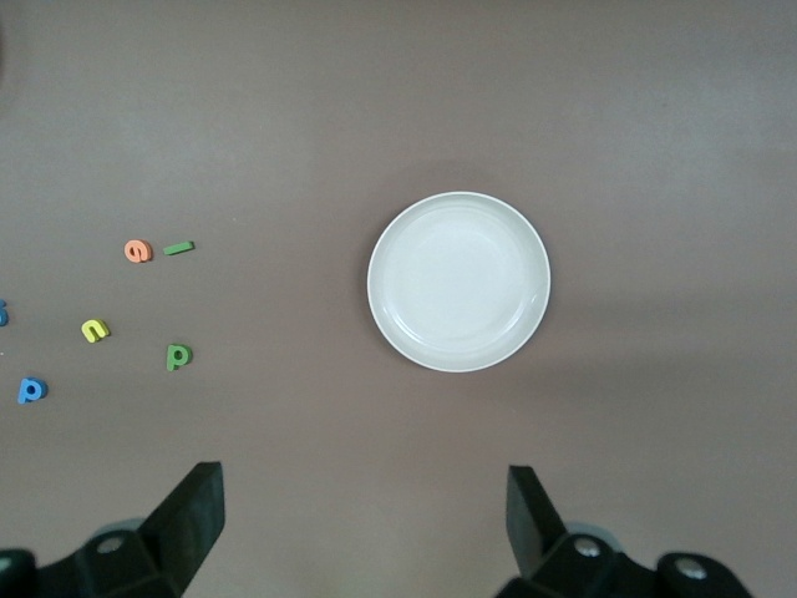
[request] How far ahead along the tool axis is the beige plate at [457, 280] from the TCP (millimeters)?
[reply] The beige plate at [457, 280] is 383 millimeters ahead.
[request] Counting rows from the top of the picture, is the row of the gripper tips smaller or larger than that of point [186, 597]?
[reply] The row number is smaller for the gripper tips.
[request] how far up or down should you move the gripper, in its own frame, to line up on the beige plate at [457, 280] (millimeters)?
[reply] Move the gripper 38 millimeters up.
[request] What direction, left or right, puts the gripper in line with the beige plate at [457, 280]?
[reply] I'd say right.
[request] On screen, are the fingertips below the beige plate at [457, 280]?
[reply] Yes.
